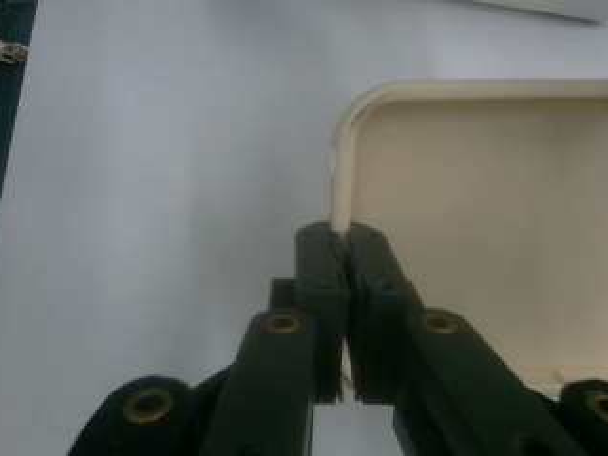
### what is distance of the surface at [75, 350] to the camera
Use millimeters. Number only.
158

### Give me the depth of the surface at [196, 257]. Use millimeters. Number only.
180

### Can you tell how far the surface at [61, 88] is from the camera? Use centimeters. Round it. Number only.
19

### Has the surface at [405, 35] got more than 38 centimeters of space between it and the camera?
no

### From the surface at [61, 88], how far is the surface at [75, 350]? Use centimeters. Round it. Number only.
12

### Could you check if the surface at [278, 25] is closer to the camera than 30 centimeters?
yes

